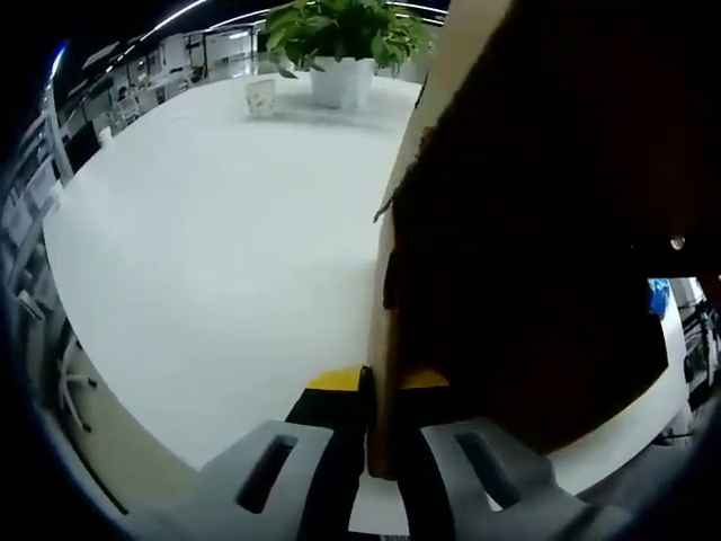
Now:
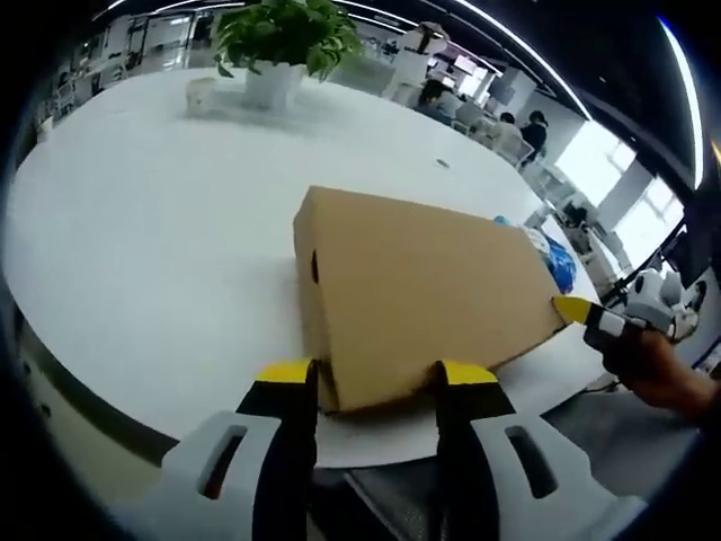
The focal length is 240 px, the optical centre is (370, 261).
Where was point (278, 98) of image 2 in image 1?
[349, 96]
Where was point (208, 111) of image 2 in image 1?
[273, 113]
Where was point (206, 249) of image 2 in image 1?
[258, 269]
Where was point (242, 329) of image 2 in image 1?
[291, 374]
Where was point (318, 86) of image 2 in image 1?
[392, 84]
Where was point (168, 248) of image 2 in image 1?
[214, 265]
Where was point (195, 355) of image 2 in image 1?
[231, 396]
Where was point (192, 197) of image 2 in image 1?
[247, 206]
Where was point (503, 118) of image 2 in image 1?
hidden
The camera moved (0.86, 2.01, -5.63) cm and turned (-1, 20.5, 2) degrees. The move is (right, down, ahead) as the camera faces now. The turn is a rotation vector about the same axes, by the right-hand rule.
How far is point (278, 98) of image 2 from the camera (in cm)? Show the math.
Match in image 1: (349, 96)
Lens distortion: too large to triangulate
Depth: about 43.6 cm
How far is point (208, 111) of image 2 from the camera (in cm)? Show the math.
Match in image 1: (273, 113)
Lens distortion: too large to triangulate
Depth: about 37.5 cm
